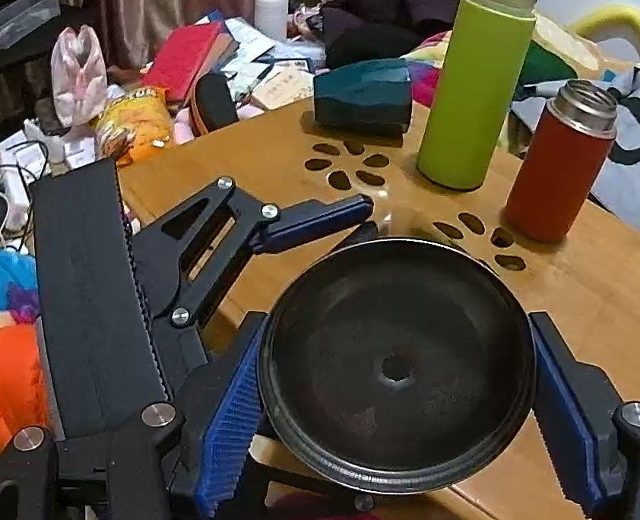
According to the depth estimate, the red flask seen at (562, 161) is thirty-one centimetres from the camera.
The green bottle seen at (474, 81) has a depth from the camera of thirty-three centimetres.
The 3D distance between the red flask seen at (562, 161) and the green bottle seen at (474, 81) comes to nine centimetres.
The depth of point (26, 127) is seventy-eight centimetres.
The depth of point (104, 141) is seventy-two centimetres.
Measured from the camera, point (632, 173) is fifty-one centimetres away.
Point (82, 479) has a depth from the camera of seven centimetres.
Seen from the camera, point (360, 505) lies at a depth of sixteen centimetres.
